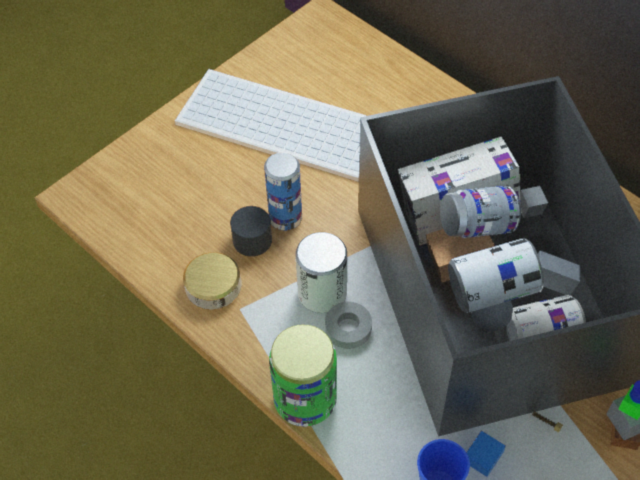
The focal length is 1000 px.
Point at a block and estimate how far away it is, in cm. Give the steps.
Location: (559, 273)
Opposite edges: (551, 288), (562, 259)
Span in the image = √((562 - 551)² + (288 - 259)²) = 31 px
True span ≈ 4.4 cm
Distance from the camera = focal length × true span / span in the image = 1000 × 4.4 / 31 = 141.9 cm
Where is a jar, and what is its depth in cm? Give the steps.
Location: (480, 212)
Opposite edges: (440, 216), (520, 207)
Span in the image = √((520 - 440)² + (216 - 207)²) = 81 px
True span ≈ 11.3 cm
Distance from the camera = focal length × true span / span in the image = 1000 × 11.3 / 81 = 139.5 cm
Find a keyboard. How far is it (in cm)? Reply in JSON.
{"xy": [275, 123], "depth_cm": 167.6}
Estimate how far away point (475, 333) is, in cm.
145.4
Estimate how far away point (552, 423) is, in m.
1.36
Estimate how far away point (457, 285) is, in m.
1.31
